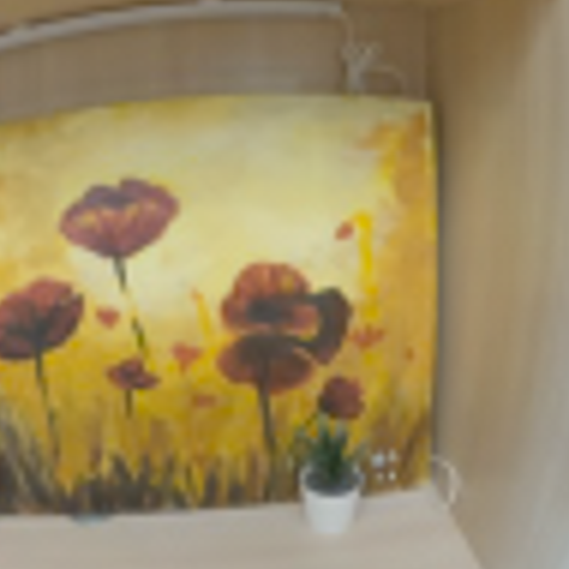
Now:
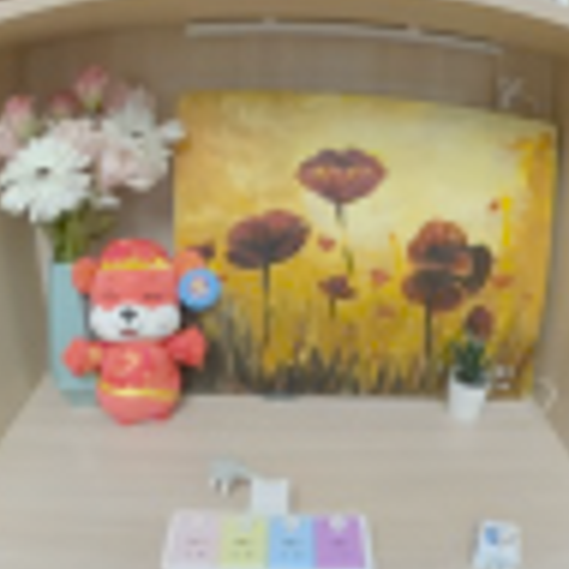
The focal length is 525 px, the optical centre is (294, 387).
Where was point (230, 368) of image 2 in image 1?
[24, 486]
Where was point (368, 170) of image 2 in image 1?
[153, 206]
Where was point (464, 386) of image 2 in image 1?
[321, 493]
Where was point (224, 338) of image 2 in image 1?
[8, 451]
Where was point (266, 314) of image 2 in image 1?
[49, 418]
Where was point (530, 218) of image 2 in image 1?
[402, 241]
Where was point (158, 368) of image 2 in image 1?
out of view
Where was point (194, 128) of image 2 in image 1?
out of view
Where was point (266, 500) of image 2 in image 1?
out of view
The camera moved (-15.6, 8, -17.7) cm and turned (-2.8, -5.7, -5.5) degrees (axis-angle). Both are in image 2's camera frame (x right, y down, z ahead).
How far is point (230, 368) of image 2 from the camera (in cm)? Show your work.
Match in image 1: (24, 486)
Lens distortion: too large to triangulate
Estimated depth ~ 70.1 cm
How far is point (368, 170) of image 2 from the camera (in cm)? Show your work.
Match in image 1: (153, 206)
Lens distortion: too large to triangulate
Estimated depth ~ 61.0 cm
